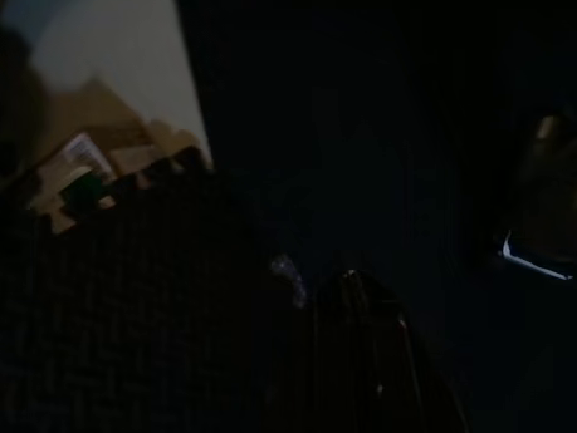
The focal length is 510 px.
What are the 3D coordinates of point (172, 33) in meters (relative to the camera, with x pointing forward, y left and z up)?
(0.658, 0.149, 0.237)

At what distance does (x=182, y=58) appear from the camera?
65.7cm

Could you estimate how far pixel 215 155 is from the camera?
655 mm

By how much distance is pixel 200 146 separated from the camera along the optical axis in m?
0.655

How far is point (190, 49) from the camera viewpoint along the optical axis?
2.154ft

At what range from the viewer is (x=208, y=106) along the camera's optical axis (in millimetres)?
656

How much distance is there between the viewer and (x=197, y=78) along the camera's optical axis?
2.154ft

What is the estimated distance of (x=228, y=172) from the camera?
0.656 meters

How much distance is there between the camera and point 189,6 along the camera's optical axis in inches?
25.80

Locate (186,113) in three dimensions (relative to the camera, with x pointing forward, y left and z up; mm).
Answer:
(658, 131, 133)

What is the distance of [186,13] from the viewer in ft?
2.152

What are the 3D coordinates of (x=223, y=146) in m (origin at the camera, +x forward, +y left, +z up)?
(0.656, 0.084, 0.091)
